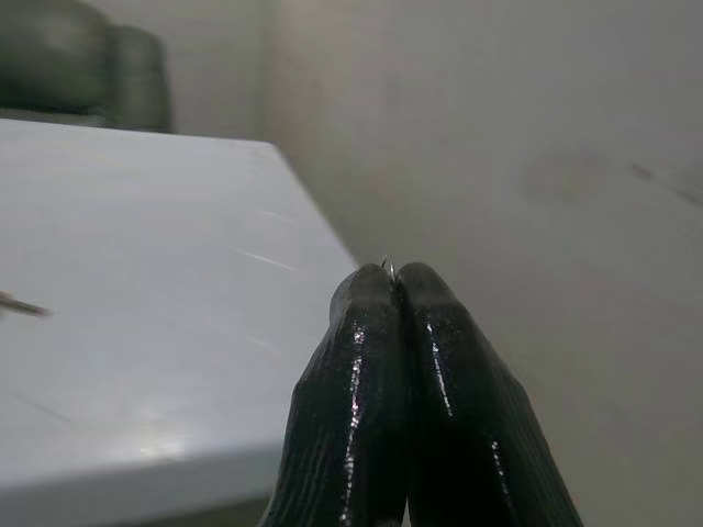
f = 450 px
**Question:** The surface at 393,360 is how far from the surface at 170,440? [millimetres] Reply in plain English.
**Answer:** A straight line from the surface at 170,440 to the surface at 393,360 would be 210 millimeters long.

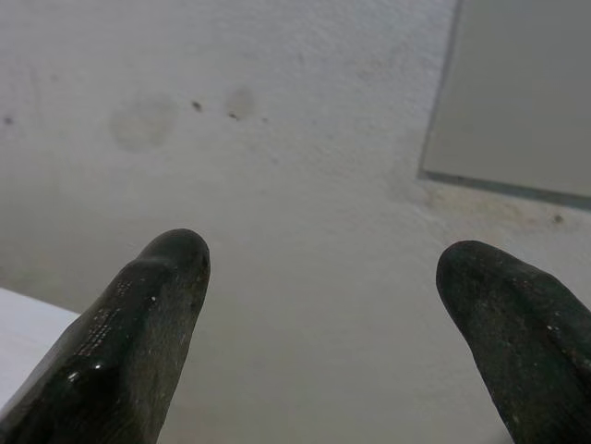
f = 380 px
**Question:** The surface at 576,170 is how far from the surface at 81,157? [millimetres] Reply in plain English.
**Answer:** A straight line from the surface at 81,157 to the surface at 576,170 would be 407 millimeters long.

